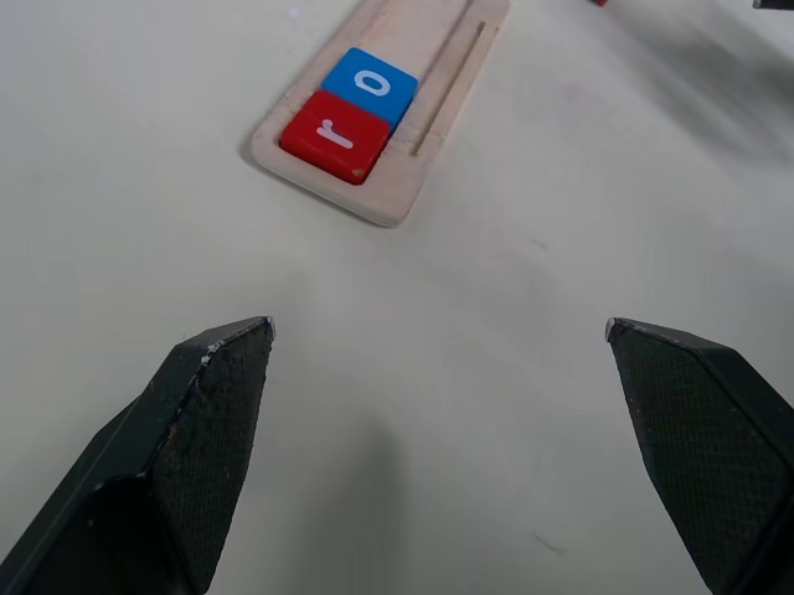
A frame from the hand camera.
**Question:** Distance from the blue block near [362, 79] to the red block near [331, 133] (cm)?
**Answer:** about 3.3 cm

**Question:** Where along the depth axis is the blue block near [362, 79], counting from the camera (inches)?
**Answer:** about 7.3 in

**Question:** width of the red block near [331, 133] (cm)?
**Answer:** about 3.1 cm

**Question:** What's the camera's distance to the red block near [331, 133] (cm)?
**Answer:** about 16.7 cm

